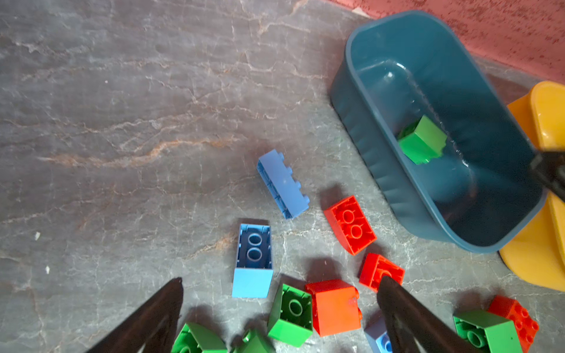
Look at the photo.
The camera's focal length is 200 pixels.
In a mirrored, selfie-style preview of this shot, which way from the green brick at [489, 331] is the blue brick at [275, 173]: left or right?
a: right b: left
a
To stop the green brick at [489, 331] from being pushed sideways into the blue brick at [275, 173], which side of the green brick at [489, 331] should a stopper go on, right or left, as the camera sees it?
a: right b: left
b
